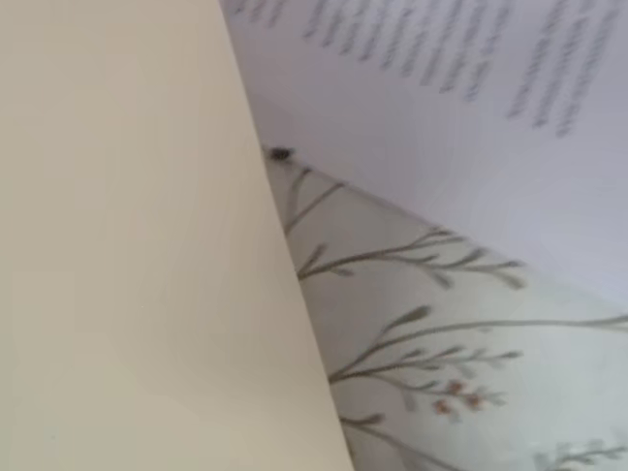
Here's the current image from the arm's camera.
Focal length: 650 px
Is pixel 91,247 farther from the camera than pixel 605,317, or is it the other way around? pixel 91,247
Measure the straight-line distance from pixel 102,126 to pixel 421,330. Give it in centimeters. 11.9
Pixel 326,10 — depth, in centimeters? 19.2
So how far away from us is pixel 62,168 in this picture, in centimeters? 21.4
